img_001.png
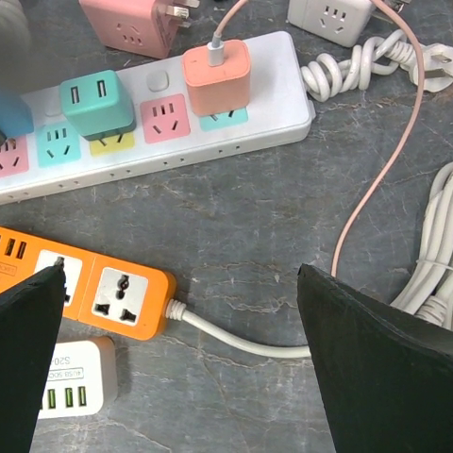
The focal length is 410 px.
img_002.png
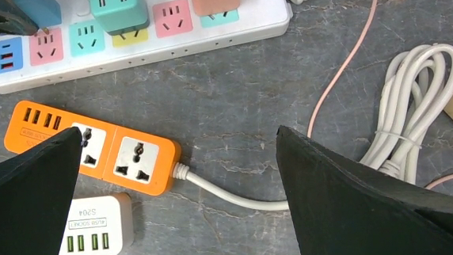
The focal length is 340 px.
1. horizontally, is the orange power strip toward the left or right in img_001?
left
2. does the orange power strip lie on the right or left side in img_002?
left
